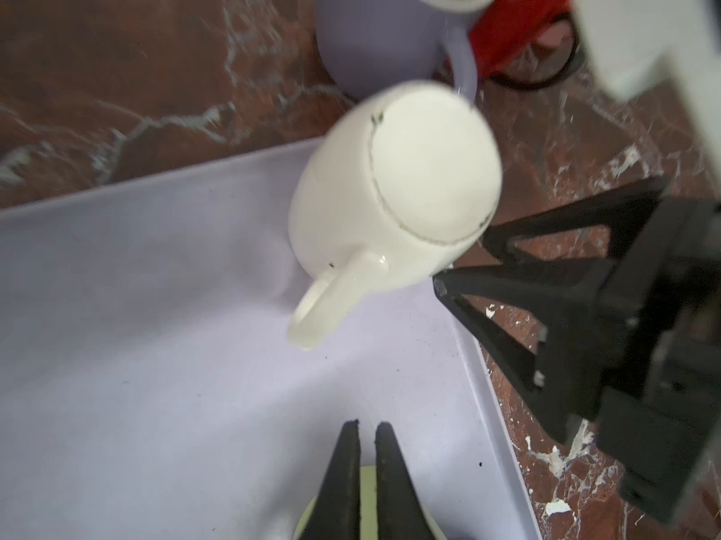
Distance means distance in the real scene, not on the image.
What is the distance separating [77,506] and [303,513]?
0.353 ft

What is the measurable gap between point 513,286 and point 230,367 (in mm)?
149

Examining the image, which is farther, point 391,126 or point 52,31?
point 52,31

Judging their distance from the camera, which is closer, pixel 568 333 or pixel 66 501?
pixel 568 333

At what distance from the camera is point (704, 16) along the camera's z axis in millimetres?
58

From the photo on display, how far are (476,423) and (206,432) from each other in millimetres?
175

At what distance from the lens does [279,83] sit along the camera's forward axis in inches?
7.58

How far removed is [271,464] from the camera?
17.4 cm

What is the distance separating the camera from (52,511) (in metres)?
0.14

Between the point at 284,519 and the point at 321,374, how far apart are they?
77 mm

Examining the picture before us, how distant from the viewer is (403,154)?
97 millimetres

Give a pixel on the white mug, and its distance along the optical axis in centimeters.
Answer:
[391,197], 9.5 centimeters

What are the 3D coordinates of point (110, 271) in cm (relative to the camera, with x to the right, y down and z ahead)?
(-12.5, 0.1, 15.8)

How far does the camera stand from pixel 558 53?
27.3cm

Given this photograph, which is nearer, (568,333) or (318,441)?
(568,333)

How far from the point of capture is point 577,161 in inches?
10.72

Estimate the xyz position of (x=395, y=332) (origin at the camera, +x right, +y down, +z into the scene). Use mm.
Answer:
(24, 39, 202)

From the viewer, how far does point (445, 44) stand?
0.15 m
